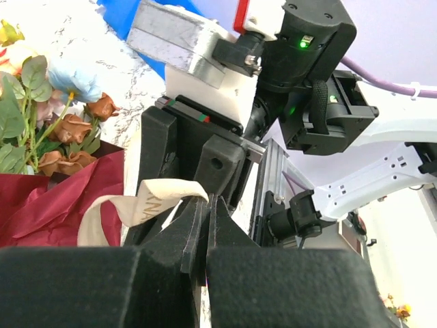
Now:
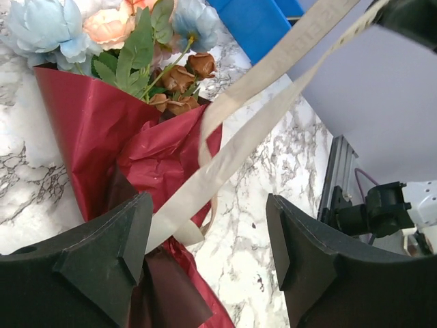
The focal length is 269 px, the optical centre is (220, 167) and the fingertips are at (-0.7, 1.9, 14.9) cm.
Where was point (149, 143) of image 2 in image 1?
[35, 215]
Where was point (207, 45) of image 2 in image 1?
[91, 98]
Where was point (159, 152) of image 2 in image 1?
[48, 222]
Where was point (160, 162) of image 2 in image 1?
[52, 231]
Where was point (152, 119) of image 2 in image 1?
[40, 186]
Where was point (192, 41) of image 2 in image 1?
[71, 97]
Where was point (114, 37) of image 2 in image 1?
out of view
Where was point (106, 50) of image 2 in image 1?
out of view
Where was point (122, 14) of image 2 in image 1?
out of view
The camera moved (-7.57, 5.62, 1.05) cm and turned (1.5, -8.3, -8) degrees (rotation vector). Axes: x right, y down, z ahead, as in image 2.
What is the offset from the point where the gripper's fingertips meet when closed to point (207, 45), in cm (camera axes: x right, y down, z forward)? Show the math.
Same point in image 1: (91, 98)
Lens distortion: small
With the camera's turn undone = (91, 98) rotated by (-1.5, 8.3, 8) degrees = (146, 95)
Parallax in x = 146 − 207 = -61 px
Pixels from centre = 146 − 220 = -74 px
Depth = (focal length × move right − pixels from centre × move ahead) ÷ parallax = (269 × (-7.57) − (-74) × 1.05) ÷ (-61) = (-2036.33 − (-77.7)) ÷ (-61) = -1958.63 ÷ (-61) = 32.1 cm
Right of the camera = (x − centre x) × depth ÷ focal length = (207 − 220) × 32.1 ÷ 269 = -1.6 cm
Down from the camera = (y − centre y) × depth ÷ focal length = (45 − 167) × 32.1 ÷ 269 = -14.6 cm
From the fingertips = (right, down, depth) − fingertips = (-1.6, -14.6, 32.1) − (-0.7, 1.9, 14.9) = (-0.9, -16.5, 17.2) cm
Between the fingers? no
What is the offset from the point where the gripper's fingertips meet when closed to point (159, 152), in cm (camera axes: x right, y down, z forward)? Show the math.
Same point in image 1: (48, 222)
Lens distortion: small
With the camera's turn undone = (48, 222) rotated by (-1.5, 8.3, 8) degrees = (92, 205)
Parallax in x = 92 − 159 = -67 px
Pixels from centre = 92 − 220 = -128 px
Depth = (focal length × move right − pixels from centre × move ahead) ÷ parallax = (269 × (-7.57) − (-128) × 1.05) ÷ (-67) = (-2036.33 − (-134.4)) ÷ (-67) = -1901.93 ÷ (-67) = 28.4 cm
Right of the camera = (x − centre x) × depth ÷ focal length = (159 − 220) × 28.4 ÷ 269 = -6.4 cm
Down from the camera = (y − centre y) × depth ÷ focal length = (152 − 167) × 28.4 ÷ 269 = -1.6 cm
From the fingertips = (right, down, depth) − fingertips = (-6.4, -1.6, 28.4) − (-0.7, 1.9, 14.9) = (-5.7, -3.5, 13.5) cm
Between the fingers? no
